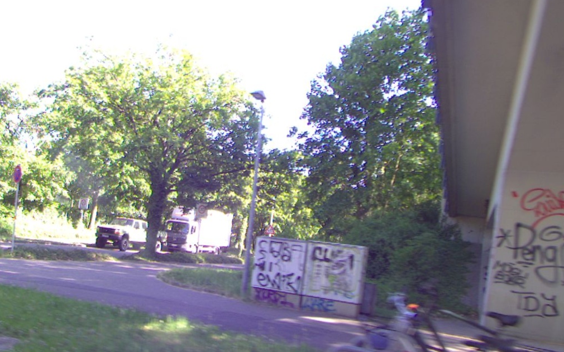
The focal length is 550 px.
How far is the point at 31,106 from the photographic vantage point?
110 ft

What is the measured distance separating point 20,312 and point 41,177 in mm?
29600

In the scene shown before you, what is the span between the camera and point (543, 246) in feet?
35.7

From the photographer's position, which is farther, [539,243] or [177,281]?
[177,281]

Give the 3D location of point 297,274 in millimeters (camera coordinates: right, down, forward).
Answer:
(315, 1999, 11591)

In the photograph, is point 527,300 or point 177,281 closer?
point 527,300

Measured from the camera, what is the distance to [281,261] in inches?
465

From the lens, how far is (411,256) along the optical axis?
14.9 meters

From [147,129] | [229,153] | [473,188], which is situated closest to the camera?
[473,188]

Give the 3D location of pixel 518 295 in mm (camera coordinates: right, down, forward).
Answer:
(4556, 2277, 11289)

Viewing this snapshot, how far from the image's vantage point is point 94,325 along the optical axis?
6432 millimetres

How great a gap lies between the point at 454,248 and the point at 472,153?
22.6 ft

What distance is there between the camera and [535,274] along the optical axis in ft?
36.3

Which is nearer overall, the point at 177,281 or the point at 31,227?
the point at 177,281

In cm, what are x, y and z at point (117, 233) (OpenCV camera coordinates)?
(-1027, 337, 3325)

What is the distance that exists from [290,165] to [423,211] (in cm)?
612

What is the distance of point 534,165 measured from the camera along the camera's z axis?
9.88m

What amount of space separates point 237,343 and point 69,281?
686 centimetres

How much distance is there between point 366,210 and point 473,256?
6069mm

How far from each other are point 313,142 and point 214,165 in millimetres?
8579

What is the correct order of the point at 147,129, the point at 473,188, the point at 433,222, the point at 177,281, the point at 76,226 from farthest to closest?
1. the point at 76,226
2. the point at 147,129
3. the point at 433,222
4. the point at 473,188
5. the point at 177,281

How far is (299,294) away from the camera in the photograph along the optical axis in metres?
11.5

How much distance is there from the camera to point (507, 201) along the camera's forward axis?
35.4 feet
